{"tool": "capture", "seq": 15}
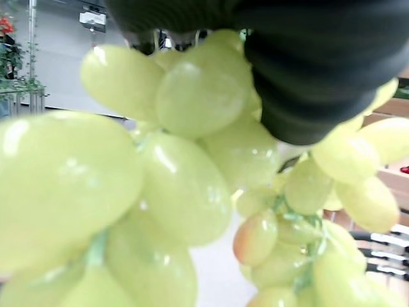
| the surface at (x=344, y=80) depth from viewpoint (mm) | 49 |
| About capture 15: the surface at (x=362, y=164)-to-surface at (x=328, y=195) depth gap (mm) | 22 |
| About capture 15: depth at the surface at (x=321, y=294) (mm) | 81 |
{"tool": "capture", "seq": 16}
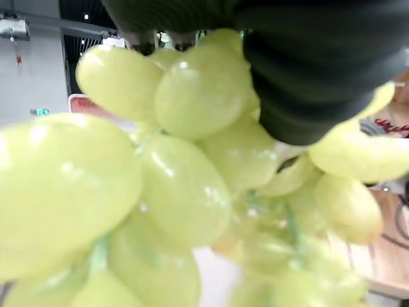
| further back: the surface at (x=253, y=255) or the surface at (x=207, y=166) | surface at (x=253, y=255) |
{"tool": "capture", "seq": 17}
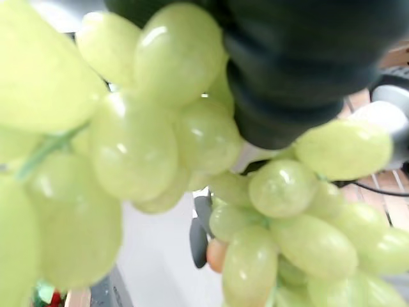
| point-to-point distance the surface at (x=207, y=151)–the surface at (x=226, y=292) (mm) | 66 |
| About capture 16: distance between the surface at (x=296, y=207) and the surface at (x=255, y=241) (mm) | 28 |
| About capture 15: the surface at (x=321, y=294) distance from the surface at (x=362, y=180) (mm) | 48 |
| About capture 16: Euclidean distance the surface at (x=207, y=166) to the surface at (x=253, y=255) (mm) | 66 |
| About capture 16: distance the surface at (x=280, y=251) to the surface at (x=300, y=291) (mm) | 18 |
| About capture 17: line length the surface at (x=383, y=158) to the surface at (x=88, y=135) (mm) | 106 |
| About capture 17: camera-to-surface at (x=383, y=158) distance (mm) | 77 |
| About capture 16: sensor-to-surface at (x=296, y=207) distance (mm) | 104 |
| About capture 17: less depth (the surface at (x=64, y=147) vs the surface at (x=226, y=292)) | surface at (x=64, y=147) |
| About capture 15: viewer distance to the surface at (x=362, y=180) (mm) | 79 |
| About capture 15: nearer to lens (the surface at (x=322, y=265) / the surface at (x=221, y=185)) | surface at (x=221, y=185) |
